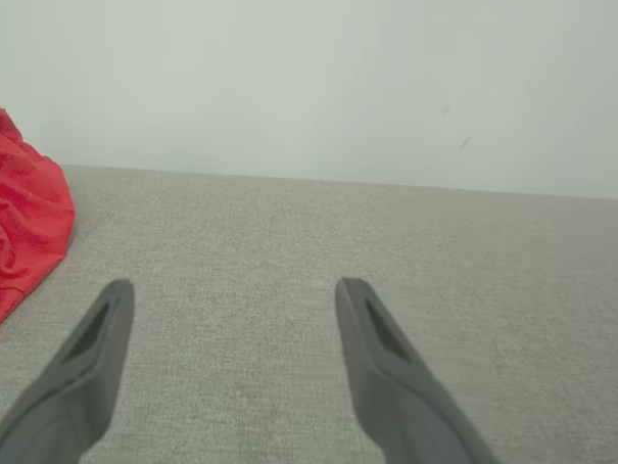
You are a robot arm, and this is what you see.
Question: Which sits in front relative to the camera, the surface at (617, 405) or the surface at (5, 127)?
Answer: the surface at (617, 405)

Question: Could you estimate how far the surface at (504, 143) is from the camera? Round it.
Answer: 0.64 m

Question: How much more depth does the surface at (322, 246) have than the surface at (390, 398)? Round it.
Answer: 0.25 m

Question: What distance is there between the surface at (322, 246) and the surface at (617, 405)? Round it.
Answer: 0.18 m

Question: At what distance from the camera does the surface at (296, 371) appear? Round it.
Answer: 0.23 m

